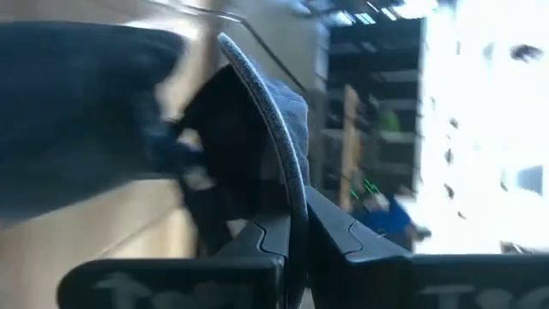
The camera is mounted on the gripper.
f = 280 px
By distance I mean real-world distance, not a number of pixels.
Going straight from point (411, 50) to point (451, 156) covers 1.2 metres.
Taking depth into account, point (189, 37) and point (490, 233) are 3.5 metres apart.
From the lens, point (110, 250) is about 0.3 metres away.
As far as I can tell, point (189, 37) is 0.4 metres from the camera.
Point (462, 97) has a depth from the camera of 2.8 metres.
